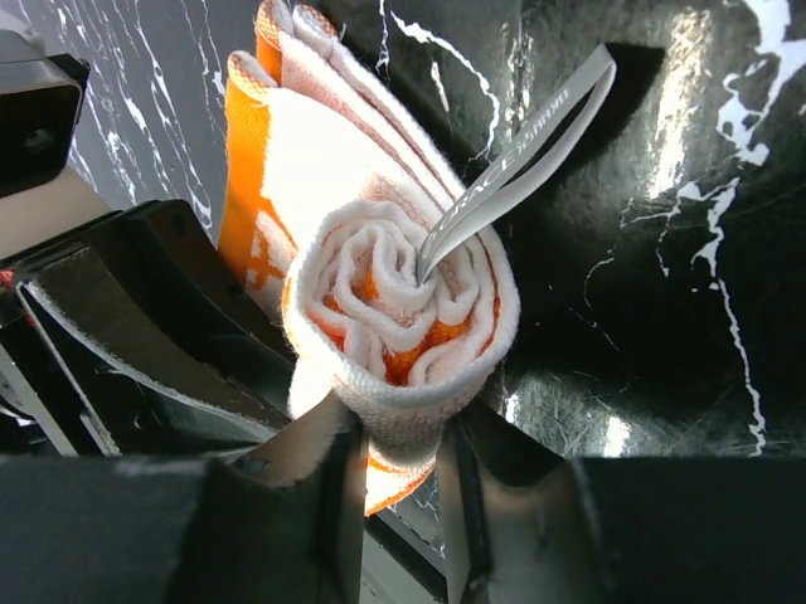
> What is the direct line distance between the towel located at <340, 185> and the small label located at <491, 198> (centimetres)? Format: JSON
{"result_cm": 4.6}
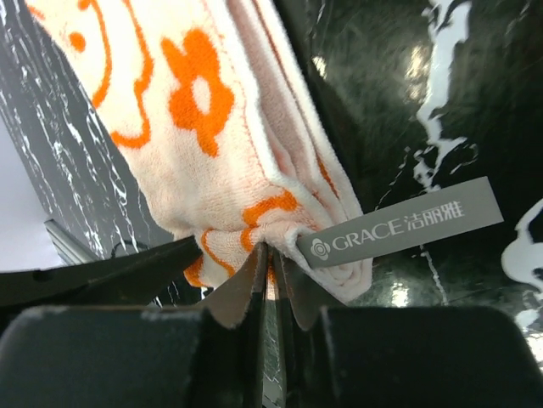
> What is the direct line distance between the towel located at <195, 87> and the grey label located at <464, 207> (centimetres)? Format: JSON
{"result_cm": 11.0}
